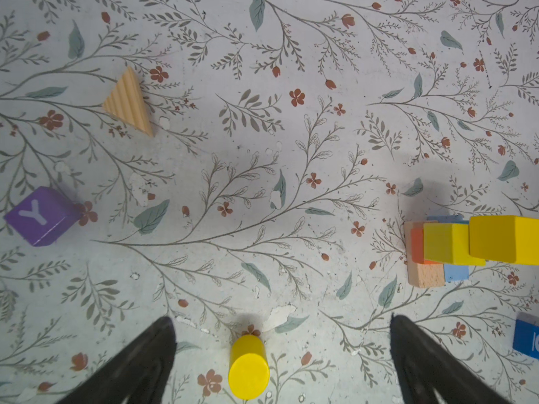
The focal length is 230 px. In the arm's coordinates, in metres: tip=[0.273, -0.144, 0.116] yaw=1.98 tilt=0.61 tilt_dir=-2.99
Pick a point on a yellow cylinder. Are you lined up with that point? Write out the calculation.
Yellow cylinder: pixel (248, 367)
Where the gripper would land, going straight down: (261, 276)
Offset right in the picture ≈ -0.011 m
Offset up in the picture ≈ -0.055 m
Picture right, in the arm's axes = (cos(yaw), sin(yaw)) = (cos(1.98), sin(1.98)) = (-0.398, 0.917)
Picture up, in the arm's axes = (-sin(yaw), cos(yaw)) = (-0.917, -0.398)
Move = offset right × picture right + offset up × picture up = -0.011 × (-0.398, 0.917) + (-0.055) × (-0.917, -0.398) = (0.055, 0.012) m
Target = tip + move = (0.273, -0.144) + (0.055, 0.012) = (0.328, -0.132) m
Length of the move = √(0.055² + 0.012²) = 0.056 m
Lined up (within 0.02 m)? 0.056 ≥ 0.02, so no
